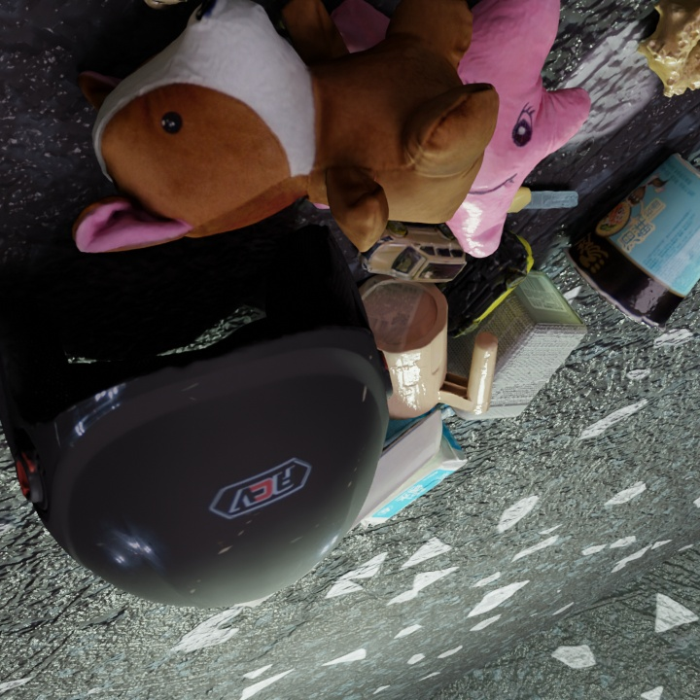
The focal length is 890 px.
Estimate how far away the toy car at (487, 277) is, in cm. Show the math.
Edges: (530, 247), (448, 330)
Actual size ≈ 9.7 cm
Size in pixels = √((530 - 448)² + (330 - 247)²) = 117 px
Distance from the camera = focal length · actual size / size in pixels = 890 · 9.7 / 117 = 73.8 cm
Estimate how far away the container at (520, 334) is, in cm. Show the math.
Edges: (455, 411), (575, 311)
Actual size ≈ 13.9 cm
Size in pixels = √((575 - 455)² + (411 - 311)²) = 156 px
Distance from the camera = focal length · actual size / size in pixels = 890 · 13.9 / 156 = 79.3 cm
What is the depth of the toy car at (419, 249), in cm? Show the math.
Edges: (361, 254), (465, 265)
Actual size ≈ 7.9 cm
Size in pixels = √((465 - 361)² + (265 - 254)²) = 105 px
Distance from the camera = focal length · actual size / size in pixels = 890 · 7.9 / 105 = 67.0 cm
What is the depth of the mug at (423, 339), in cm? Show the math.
Edges: (407, 280), (407, 418)
Actual size ≈ 11.3 cm
Size in pixels = 418 - 280 = 138 px
Distance from the camera = focal length · actual size / size in pixels = 890 · 11.3 / 138 = 72.9 cm
